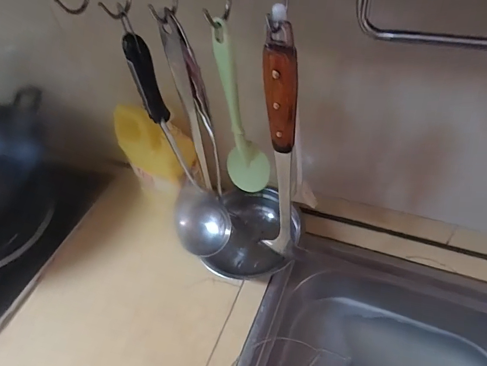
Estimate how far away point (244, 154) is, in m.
0.326
